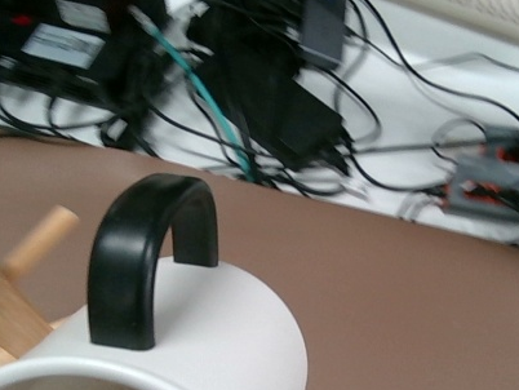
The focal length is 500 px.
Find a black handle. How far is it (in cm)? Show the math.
Pixel: (163, 202)
Edges: (141, 349), (165, 174)
Size in the image = √((165 − 141)² + (349 − 174)²) = 177 px
Actual size ≈ 5.0 cm
Depth = focal length × actual size ÷ size in the image = 500 × 5.0 ÷ 177 = 14.1 cm
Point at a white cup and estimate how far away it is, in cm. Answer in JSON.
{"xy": [221, 380], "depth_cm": 13.2}
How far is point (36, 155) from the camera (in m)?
0.55
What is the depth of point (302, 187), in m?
0.58
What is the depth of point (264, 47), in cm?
62.1
